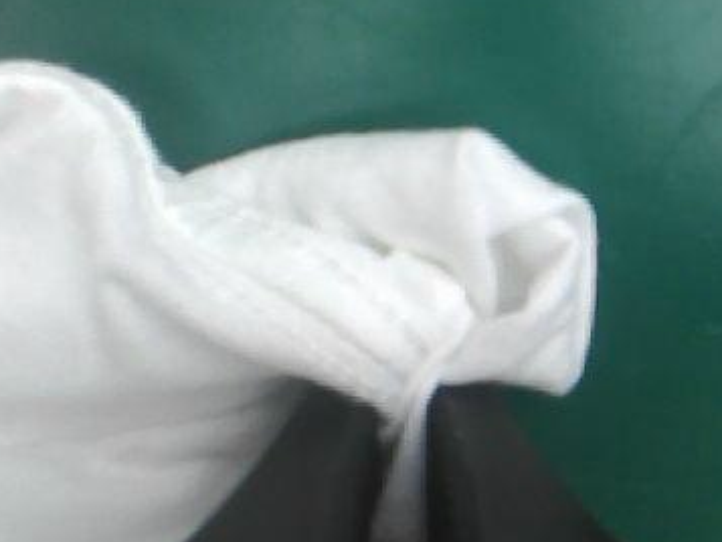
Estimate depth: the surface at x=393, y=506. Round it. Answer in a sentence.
From the viewpoint of this photo, the surface at x=393, y=506 is 10 centimetres away.
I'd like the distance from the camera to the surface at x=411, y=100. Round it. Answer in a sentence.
The distance from the camera to the surface at x=411, y=100 is 10 centimetres.
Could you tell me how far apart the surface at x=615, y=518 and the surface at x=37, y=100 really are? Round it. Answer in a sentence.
The actual distance between the surface at x=615, y=518 and the surface at x=37, y=100 is close to 8 centimetres.
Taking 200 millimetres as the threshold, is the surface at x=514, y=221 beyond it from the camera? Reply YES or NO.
NO
